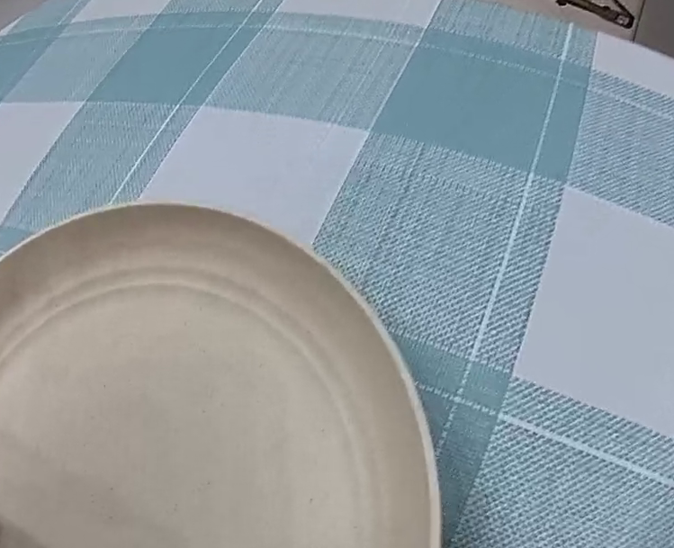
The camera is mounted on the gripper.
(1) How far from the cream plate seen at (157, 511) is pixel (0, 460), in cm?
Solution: 7.0 centimeters
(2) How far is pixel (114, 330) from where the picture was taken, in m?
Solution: 0.174 meters
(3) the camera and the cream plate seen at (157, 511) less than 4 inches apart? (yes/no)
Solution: no
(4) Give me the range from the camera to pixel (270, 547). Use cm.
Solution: 13.3 centimeters
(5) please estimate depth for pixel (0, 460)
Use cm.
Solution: 16.3 centimeters
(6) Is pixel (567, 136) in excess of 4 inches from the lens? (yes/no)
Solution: yes
